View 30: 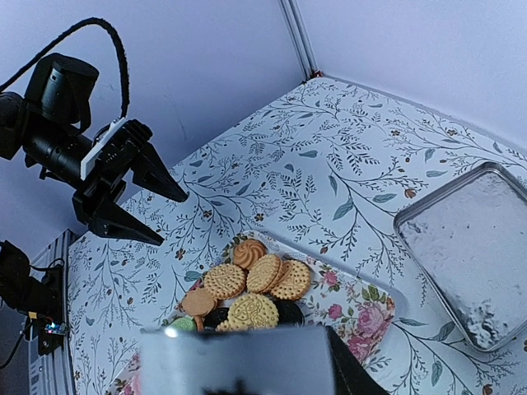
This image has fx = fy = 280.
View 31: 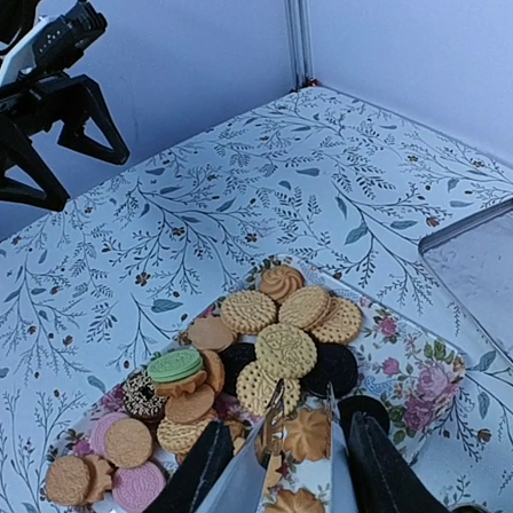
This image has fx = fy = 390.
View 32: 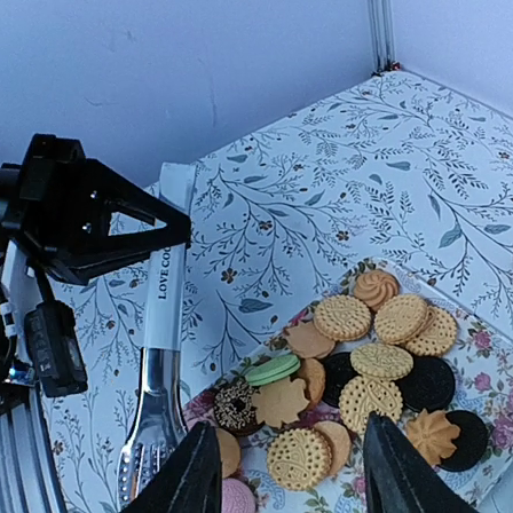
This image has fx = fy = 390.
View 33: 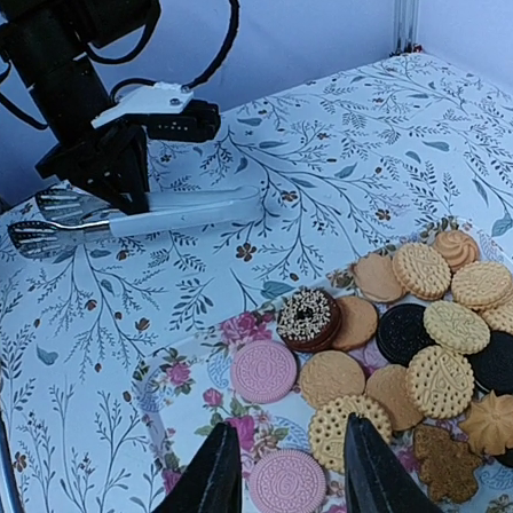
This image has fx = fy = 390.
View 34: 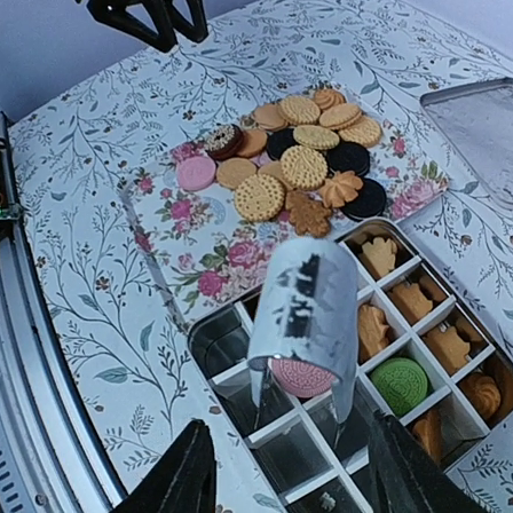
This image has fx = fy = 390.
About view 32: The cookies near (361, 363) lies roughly 19 centimetres from the fingertips.
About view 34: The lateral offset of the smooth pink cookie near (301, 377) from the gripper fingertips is 1 centimetre right.
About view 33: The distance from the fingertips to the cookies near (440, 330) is 16 centimetres.
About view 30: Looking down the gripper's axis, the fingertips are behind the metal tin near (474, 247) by 13 centimetres.
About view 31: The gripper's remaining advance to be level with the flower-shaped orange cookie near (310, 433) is 10 centimetres.
